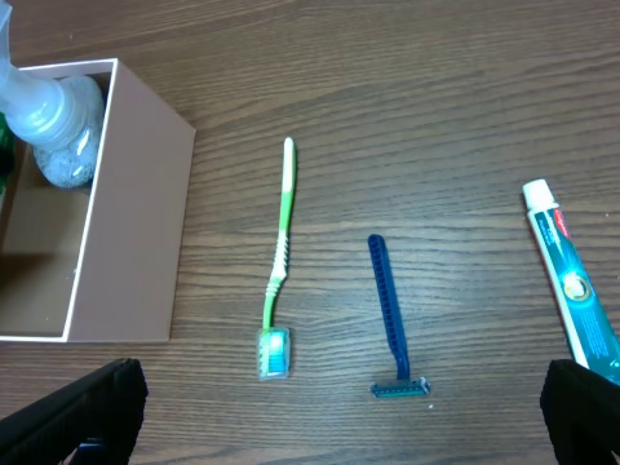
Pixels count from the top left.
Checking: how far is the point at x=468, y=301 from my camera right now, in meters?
0.289 m
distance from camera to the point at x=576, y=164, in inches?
11.5 in
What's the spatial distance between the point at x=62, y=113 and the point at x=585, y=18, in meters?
0.386 m
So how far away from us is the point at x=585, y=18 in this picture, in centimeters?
31.7 cm
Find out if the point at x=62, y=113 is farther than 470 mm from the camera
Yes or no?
no
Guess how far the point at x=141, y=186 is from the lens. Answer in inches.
12.2 in
